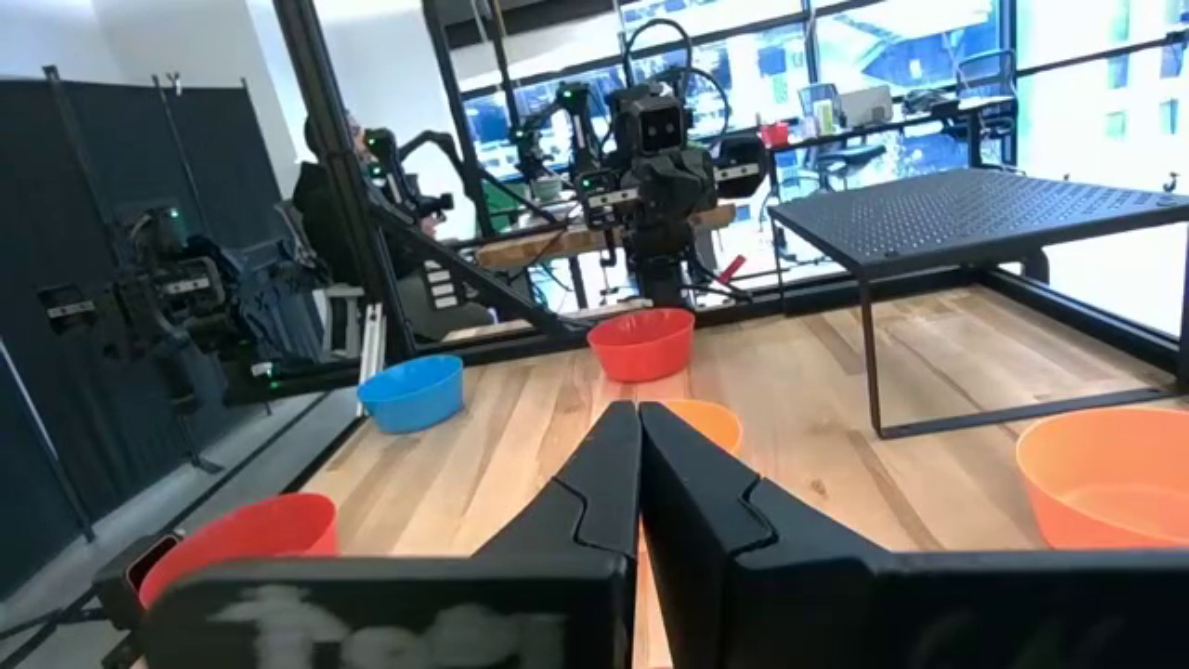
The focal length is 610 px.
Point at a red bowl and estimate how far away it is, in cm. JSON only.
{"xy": [662, 350], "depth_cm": 62.5}
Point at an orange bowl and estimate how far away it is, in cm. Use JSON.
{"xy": [1104, 456], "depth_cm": 33.9}
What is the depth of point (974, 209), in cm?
47.7
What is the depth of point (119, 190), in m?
2.55
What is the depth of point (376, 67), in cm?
371.2
